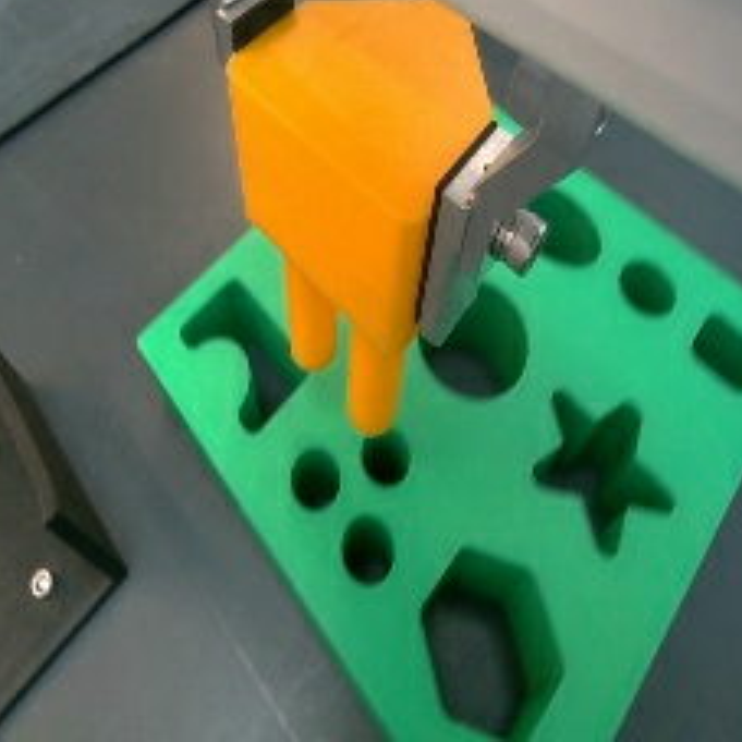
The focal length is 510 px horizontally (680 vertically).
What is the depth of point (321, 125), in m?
0.123
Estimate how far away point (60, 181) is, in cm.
38.3
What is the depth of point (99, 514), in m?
0.273
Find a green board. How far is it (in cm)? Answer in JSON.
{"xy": [580, 462], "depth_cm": 26.0}
